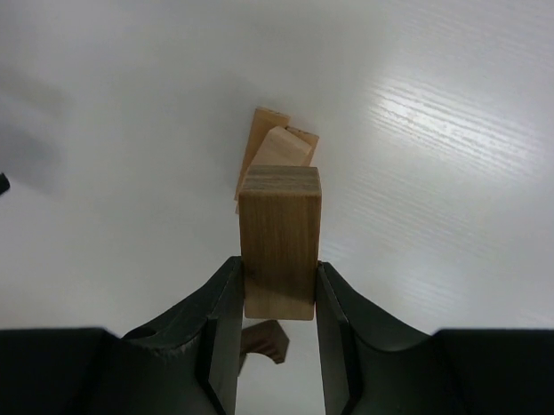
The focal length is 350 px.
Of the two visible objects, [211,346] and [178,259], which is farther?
[178,259]

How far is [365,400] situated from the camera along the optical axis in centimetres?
6.3

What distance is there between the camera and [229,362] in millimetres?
105

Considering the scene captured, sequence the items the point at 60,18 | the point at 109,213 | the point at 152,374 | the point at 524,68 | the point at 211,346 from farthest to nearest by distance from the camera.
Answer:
the point at 109,213
the point at 60,18
the point at 524,68
the point at 211,346
the point at 152,374

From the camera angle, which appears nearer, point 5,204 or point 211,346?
point 211,346

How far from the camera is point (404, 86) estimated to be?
0.243 metres

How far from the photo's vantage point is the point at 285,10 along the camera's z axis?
0.242m

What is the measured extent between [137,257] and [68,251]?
7.7 cm

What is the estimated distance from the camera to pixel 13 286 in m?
0.384

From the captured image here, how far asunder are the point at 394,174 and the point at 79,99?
0.264m

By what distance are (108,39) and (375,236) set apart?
261mm

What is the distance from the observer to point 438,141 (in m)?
0.251

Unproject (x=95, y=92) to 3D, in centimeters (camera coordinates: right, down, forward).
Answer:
(-14.9, -9.4, 28.9)

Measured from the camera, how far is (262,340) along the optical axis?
1.015ft

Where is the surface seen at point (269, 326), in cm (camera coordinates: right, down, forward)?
(-0.7, 11.1, 32.3)

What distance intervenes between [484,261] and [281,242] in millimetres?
220

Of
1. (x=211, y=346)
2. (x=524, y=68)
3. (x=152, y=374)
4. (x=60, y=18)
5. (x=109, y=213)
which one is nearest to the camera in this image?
(x=152, y=374)

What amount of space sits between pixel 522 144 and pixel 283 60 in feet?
0.588

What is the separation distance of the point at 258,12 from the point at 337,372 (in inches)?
9.46

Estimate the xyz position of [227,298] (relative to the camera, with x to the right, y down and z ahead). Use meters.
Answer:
(-0.014, 0.026, 0.100)

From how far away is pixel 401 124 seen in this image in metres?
0.252

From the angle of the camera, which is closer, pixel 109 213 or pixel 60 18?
pixel 60 18

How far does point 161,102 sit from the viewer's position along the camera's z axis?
0.281 m
